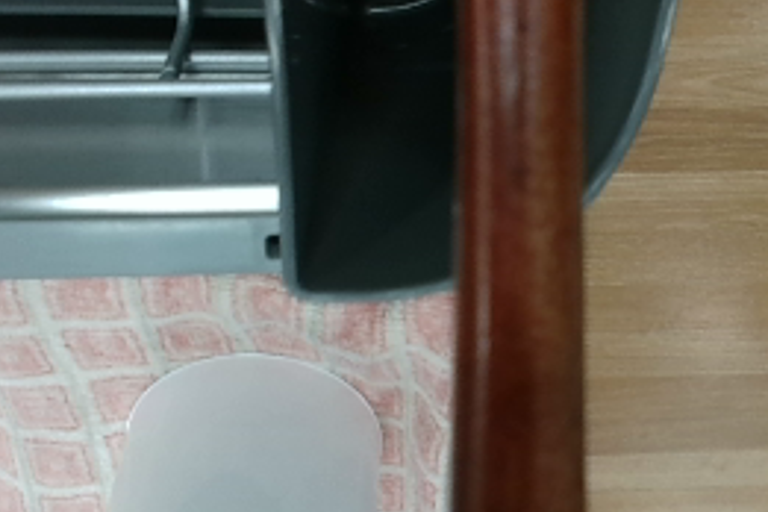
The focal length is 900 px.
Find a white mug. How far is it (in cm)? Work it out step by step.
Pixel: (248, 472)
Opposite edges: (116, 478), (378, 478)
Span in pixels = 378 - 116 = 262 px
Actual span ≈ 6.8 cm
Distance = focal length · actual span / span in pixels = 900 · 6.8 / 262 = 23.4 cm
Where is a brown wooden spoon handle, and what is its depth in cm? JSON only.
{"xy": [510, 251], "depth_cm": 7.7}
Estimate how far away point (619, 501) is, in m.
0.45
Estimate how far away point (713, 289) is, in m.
0.37
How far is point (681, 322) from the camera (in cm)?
37.7
